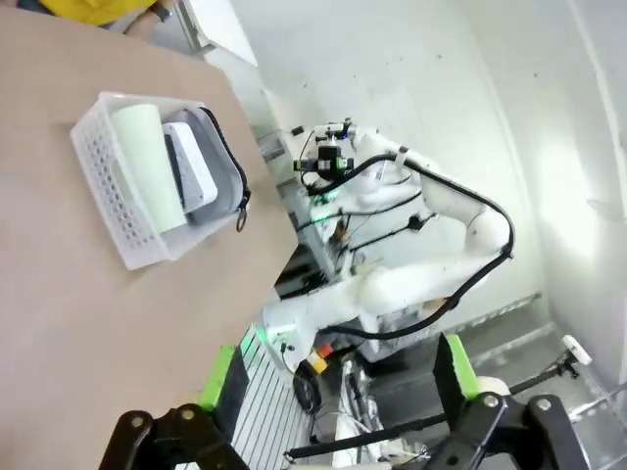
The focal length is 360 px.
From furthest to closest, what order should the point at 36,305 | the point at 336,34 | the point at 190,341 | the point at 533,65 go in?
the point at 336,34, the point at 533,65, the point at 190,341, the point at 36,305

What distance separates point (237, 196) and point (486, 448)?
20.54 inches

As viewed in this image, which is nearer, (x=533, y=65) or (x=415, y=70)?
(x=533, y=65)

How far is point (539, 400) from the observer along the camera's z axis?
0.269 feet

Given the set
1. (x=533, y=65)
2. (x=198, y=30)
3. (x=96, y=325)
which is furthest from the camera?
(x=533, y=65)

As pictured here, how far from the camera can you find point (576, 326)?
2941 mm

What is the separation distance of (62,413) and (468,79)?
3738 millimetres

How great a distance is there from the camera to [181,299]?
0.476 metres

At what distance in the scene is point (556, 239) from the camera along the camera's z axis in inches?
115.47

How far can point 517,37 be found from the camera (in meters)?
2.217

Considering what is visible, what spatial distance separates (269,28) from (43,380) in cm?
365.5

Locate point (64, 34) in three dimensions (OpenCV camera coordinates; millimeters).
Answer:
(-359, -296, 356)

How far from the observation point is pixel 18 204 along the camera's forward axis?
0.259 meters

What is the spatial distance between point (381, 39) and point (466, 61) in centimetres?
87.6

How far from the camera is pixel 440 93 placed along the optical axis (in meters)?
3.125

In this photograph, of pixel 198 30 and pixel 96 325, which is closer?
pixel 96 325

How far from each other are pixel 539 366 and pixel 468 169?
217.6cm

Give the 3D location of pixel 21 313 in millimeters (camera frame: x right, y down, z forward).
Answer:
(-258, 65, 232)

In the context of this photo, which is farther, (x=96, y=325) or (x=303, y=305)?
(x=303, y=305)

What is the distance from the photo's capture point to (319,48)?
3.128 metres

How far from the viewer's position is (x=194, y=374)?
43.7 centimetres

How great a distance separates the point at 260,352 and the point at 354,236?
220.1 centimetres

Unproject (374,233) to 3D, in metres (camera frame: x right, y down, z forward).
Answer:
(0.596, -0.068, 3.434)
